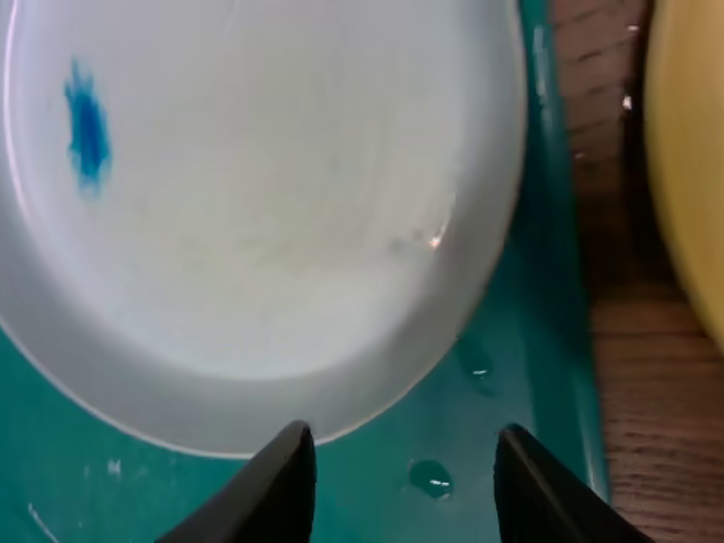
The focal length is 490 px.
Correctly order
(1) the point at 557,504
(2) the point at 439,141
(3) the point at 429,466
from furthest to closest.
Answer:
(3) the point at 429,466 → (2) the point at 439,141 → (1) the point at 557,504

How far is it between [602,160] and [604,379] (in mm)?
57

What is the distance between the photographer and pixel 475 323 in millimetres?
134

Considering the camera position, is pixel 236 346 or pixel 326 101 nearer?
pixel 326 101

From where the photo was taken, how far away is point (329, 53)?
5.14 inches

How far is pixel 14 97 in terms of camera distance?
6.87 inches

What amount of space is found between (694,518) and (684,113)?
4.15 inches

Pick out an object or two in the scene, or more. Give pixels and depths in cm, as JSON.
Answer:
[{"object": "turquoise tray floor", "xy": [430, 481], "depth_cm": 15.0}, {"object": "plate", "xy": [258, 196], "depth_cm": 14.5}]

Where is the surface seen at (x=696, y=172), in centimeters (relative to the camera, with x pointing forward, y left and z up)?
(10.2, -7.4, 2.2)

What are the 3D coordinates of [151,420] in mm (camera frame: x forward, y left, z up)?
(172, 71, -50)

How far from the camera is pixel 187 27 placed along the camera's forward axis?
146mm

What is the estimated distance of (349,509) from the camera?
16.3cm

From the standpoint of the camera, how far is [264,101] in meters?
0.141

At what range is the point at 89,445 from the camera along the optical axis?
0.202m

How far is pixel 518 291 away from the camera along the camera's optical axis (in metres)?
0.129

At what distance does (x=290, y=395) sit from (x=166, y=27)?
117 millimetres

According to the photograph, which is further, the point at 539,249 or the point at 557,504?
the point at 539,249

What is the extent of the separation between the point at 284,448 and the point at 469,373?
0.235 ft
